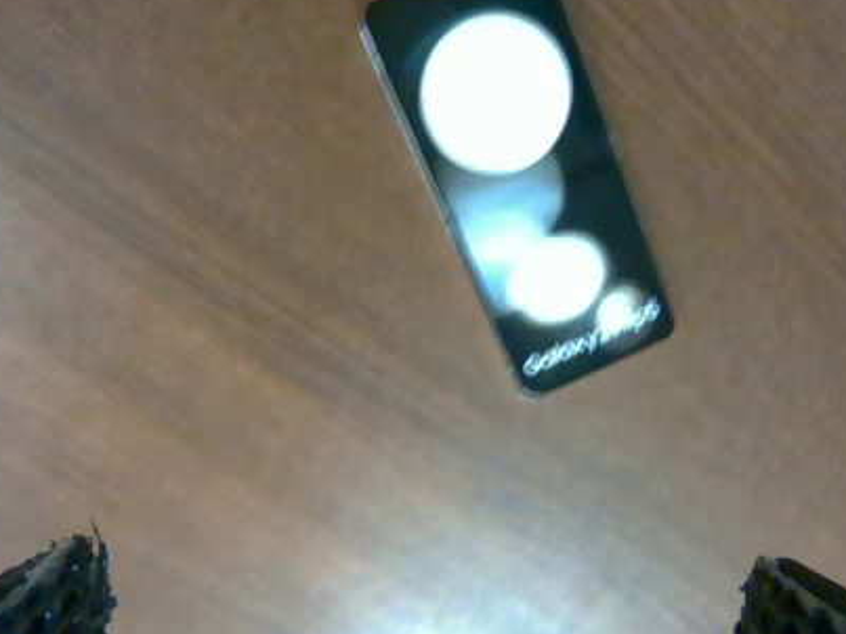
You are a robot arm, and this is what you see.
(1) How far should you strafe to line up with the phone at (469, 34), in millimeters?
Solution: right 11 millimeters
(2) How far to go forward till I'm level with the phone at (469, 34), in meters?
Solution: approximately 0.200 meters
